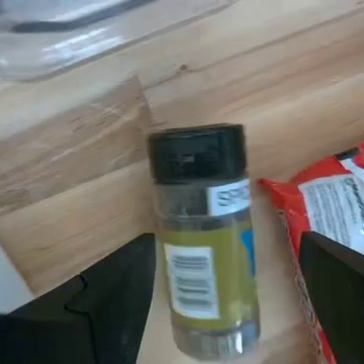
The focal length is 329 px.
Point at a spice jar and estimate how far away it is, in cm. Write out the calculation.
Position in the image: (203, 243)
Endpoints: (163, 247), (253, 238)
Size in pixels = sqrt((253 - 163)^2 + (247 - 238)^2) = 90 px
Physical size ≈ 3.8 cm
Depth = focal length * physical size / size in pixels = 329 * 3.8 / 90 = 13.9 cm
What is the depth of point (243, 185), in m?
0.134
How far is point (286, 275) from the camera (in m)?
0.199
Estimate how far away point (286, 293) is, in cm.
20.1
